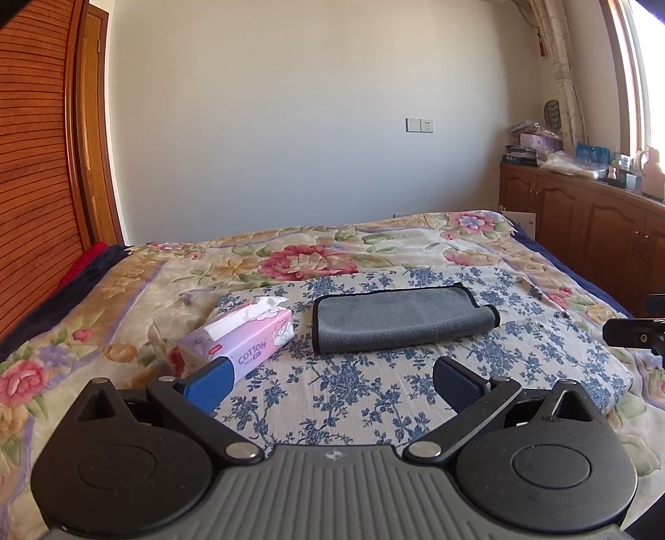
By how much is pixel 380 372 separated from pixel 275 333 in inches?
6.25

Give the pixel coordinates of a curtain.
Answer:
[561,75]

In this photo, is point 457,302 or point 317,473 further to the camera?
point 457,302

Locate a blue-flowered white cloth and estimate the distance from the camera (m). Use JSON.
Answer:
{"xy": [374, 391], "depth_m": 0.372}

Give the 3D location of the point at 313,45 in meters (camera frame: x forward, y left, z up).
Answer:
(1.362, 0.124, 1.382)

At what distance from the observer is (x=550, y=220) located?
1.364m

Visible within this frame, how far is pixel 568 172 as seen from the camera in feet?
3.783

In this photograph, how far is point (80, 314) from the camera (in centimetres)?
53.1

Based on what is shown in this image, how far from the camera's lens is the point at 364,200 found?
1813mm

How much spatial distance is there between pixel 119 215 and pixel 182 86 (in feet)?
2.998

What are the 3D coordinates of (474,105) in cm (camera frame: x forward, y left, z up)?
(157.4, -88.1, 115.7)

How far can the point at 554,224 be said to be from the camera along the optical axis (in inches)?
52.57

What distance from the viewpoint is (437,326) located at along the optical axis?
0.451 m

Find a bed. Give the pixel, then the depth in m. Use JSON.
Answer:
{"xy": [125, 299], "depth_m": 0.622}

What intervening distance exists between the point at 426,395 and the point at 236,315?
0.261 metres

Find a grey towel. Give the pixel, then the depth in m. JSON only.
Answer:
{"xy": [399, 322], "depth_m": 0.499}

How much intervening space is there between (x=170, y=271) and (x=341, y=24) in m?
1.649

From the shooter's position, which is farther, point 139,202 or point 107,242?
point 139,202

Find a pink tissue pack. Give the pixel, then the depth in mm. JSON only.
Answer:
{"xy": [237, 339], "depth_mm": 386}

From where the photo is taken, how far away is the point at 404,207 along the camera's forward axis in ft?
6.067

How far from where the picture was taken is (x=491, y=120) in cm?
161.6

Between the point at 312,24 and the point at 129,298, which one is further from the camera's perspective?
the point at 312,24

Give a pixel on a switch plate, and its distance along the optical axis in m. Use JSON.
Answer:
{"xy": [416, 125], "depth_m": 1.627}
